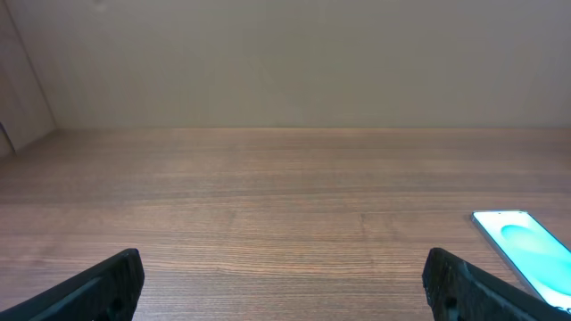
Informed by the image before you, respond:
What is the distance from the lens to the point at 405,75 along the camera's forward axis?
1.904 feet

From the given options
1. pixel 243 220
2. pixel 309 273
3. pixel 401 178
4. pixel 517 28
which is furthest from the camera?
pixel 517 28

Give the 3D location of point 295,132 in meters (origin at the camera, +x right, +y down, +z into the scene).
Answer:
(0.020, -0.061, 0.614)

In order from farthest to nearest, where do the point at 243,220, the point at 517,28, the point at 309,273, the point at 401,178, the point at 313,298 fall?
1. the point at 517,28
2. the point at 401,178
3. the point at 243,220
4. the point at 309,273
5. the point at 313,298

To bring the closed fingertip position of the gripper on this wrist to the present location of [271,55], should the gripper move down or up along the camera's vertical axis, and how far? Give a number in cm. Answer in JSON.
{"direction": "up", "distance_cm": 24.4}

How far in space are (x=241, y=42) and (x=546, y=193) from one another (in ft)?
1.843

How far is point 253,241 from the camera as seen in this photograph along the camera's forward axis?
0.343 meters

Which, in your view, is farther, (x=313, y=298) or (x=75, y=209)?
(x=75, y=209)

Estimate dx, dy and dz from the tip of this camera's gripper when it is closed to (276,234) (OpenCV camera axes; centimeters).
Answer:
(-1.1, 5.5, 25.8)

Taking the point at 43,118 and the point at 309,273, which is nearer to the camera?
the point at 309,273

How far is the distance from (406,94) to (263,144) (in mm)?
314

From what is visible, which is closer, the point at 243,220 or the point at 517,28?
the point at 243,220

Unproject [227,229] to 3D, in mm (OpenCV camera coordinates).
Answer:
(-74, 85, 361)

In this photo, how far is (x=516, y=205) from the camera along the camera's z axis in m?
0.388

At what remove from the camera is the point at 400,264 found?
1.011ft

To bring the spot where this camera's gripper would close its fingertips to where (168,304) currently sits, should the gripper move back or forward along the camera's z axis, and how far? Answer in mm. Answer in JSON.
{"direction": "forward", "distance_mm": 179}

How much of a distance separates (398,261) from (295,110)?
0.399m

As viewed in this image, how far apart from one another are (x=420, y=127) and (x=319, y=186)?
12.52 inches

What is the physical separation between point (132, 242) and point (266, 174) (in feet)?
0.695

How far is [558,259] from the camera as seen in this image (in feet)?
0.991

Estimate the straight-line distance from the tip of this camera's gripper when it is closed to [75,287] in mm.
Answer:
56

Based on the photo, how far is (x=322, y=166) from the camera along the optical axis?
491mm

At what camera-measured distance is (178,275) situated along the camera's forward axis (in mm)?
303

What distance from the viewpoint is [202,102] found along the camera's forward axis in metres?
0.629

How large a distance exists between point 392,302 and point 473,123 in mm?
516

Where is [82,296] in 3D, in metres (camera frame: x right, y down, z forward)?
(-0.048, 0.032, 0.067)

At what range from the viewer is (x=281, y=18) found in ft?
1.771
